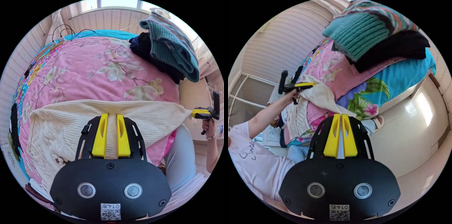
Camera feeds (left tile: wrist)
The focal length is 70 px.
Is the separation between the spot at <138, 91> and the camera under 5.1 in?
No.
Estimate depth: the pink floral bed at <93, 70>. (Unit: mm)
Around 213 mm.
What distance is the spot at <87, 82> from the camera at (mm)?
Around 202 mm.
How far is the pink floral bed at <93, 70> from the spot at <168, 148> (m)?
Around 0.438 m.
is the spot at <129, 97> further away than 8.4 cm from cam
Yes.
